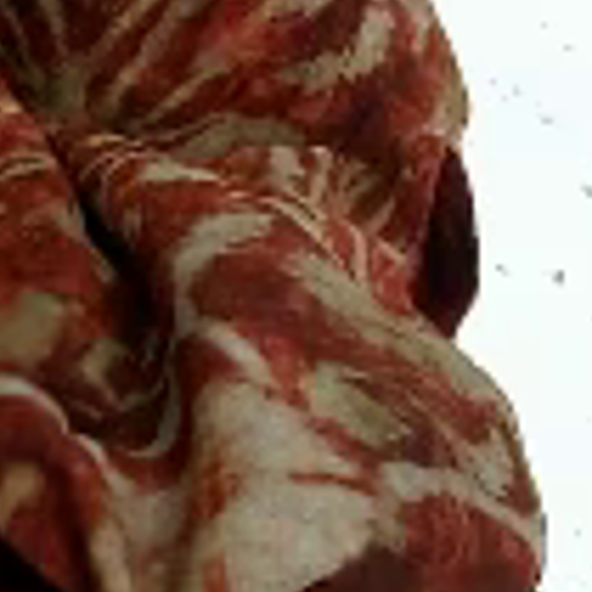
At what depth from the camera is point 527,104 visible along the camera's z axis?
438mm

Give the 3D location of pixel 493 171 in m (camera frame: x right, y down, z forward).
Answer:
(0.063, -0.039, 0.438)

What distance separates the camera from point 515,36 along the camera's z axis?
0.438m

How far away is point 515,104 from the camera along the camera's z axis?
17.25 inches

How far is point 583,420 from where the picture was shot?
440mm

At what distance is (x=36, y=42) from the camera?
39.8cm

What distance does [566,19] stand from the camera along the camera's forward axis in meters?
0.439

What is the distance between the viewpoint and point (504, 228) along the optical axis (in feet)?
1.440

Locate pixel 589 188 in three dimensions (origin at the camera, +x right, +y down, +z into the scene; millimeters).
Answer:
(93, -33, 440)

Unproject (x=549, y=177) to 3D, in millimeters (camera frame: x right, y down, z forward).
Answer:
(80, -37, 439)

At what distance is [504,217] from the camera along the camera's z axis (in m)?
0.439

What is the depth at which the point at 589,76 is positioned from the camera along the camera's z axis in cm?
44.0

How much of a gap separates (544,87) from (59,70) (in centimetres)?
15.4
